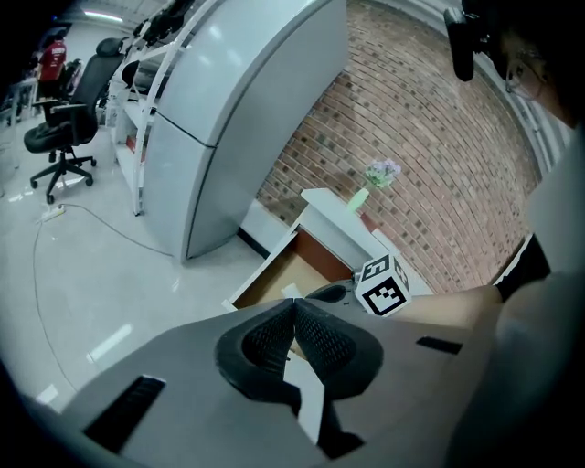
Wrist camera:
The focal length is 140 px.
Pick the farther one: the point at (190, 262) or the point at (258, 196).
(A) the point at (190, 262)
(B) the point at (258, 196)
(B) the point at (258, 196)
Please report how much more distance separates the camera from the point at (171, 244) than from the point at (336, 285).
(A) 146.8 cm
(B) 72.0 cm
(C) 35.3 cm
(C) 35.3 cm
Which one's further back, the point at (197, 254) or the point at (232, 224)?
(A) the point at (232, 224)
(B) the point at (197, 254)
(A) the point at (232, 224)
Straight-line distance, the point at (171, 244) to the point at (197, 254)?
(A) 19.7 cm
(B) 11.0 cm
(A) 19.7 cm
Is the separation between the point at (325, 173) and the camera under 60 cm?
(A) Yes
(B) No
(B) No
